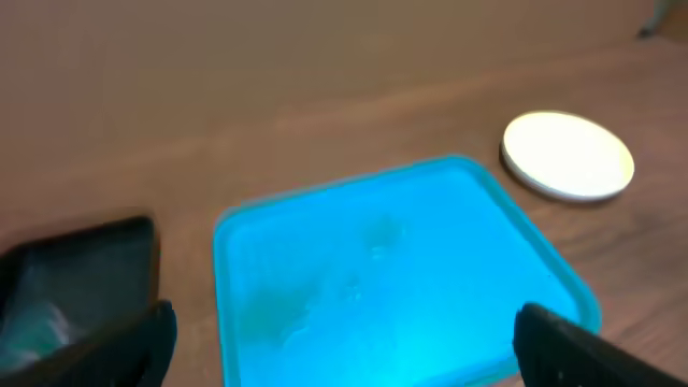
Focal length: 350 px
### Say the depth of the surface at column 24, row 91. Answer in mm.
526 mm

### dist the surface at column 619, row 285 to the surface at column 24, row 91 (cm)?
87.0 cm

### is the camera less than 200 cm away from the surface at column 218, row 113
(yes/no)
Yes

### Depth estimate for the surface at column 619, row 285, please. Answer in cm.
41.8 cm

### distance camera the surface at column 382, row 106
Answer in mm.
690 mm

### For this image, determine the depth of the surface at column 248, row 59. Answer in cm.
60.0 cm

